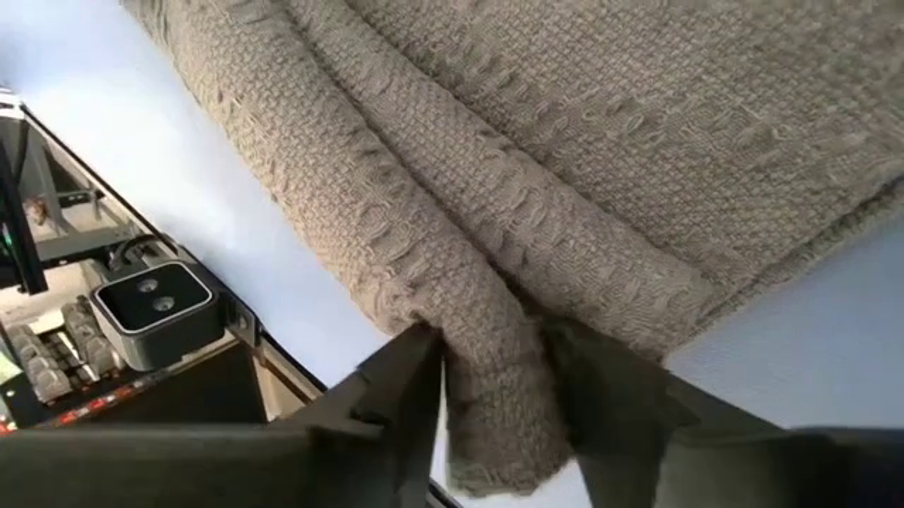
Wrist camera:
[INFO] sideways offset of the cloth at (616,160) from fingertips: Right by 2.2cm.
